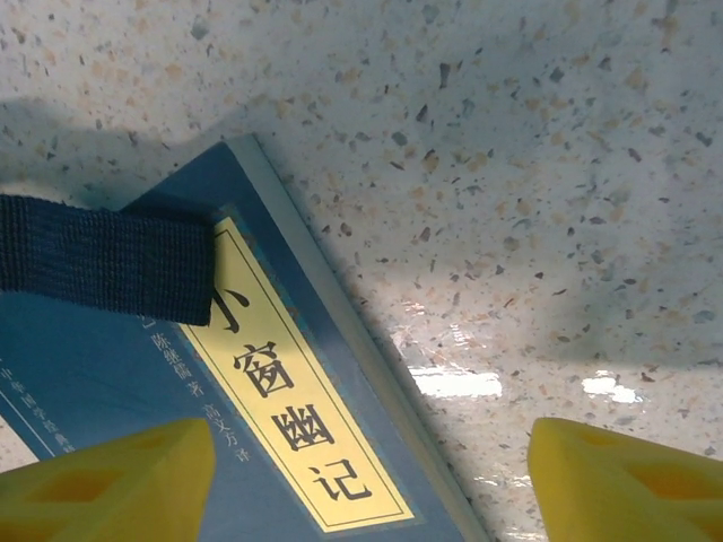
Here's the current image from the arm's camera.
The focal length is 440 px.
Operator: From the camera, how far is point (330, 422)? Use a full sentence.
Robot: The depth of point (330, 422) is 4.5 in.
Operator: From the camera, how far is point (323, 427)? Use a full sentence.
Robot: The depth of point (323, 427) is 4.5 in.
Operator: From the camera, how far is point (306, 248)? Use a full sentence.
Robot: The depth of point (306, 248) is 4.1 in.
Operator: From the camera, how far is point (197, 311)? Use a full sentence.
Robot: The depth of point (197, 311) is 4.1 in.
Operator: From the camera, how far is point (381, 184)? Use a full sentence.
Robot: The depth of point (381, 184) is 4.0 in.
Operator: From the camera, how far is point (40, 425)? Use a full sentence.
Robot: The depth of point (40, 425) is 5.5 in.
